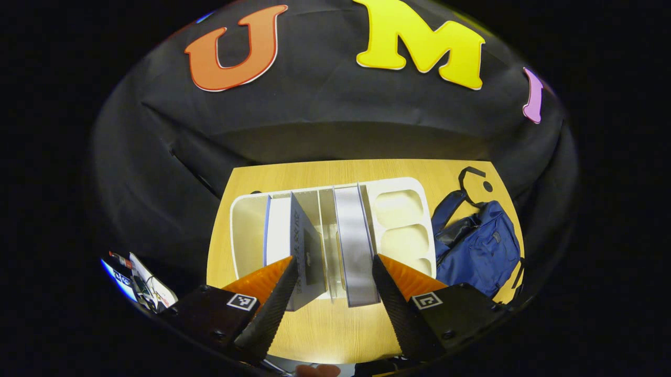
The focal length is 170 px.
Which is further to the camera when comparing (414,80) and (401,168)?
(401,168)

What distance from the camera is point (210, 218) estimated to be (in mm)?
683

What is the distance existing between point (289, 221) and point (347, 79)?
34.1 cm

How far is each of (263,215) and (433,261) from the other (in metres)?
0.330

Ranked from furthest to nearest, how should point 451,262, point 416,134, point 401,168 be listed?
point 401,168, point 416,134, point 451,262

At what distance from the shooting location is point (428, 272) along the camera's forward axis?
0.214 meters

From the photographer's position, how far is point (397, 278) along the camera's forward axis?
98mm

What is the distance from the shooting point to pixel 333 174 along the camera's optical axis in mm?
510

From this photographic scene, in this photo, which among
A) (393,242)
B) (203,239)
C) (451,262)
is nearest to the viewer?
(393,242)

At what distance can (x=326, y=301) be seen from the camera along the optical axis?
0.301m

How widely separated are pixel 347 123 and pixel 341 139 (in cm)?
6.6

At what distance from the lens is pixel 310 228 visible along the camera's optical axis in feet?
0.906

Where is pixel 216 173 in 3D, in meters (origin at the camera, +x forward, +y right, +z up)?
(0.592, -0.517, 0.087)

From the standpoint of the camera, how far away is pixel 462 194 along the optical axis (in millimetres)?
396

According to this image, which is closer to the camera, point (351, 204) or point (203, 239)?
point (351, 204)

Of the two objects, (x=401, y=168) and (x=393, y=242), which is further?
(x=401, y=168)

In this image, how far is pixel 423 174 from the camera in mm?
490

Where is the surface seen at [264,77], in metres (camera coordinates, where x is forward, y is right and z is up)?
(0.269, -0.159, 0.294)

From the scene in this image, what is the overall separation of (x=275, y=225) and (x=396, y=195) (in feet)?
0.628

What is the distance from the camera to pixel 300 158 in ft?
1.737

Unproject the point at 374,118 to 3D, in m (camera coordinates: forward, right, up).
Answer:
(0.381, 0.099, 0.211)

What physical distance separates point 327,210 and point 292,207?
136 mm

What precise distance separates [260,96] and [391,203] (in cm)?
39.8
